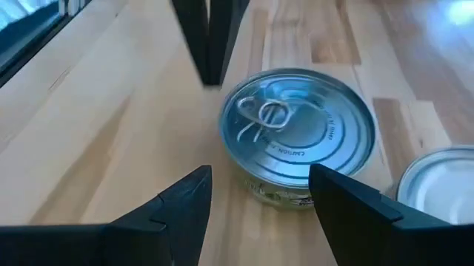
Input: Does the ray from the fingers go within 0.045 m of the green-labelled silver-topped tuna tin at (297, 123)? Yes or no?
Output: yes
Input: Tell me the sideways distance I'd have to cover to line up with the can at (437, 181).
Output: right 0.074 m
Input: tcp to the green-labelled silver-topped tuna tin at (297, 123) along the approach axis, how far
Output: 0.041 m
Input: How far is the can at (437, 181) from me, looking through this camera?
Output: 0.103 m
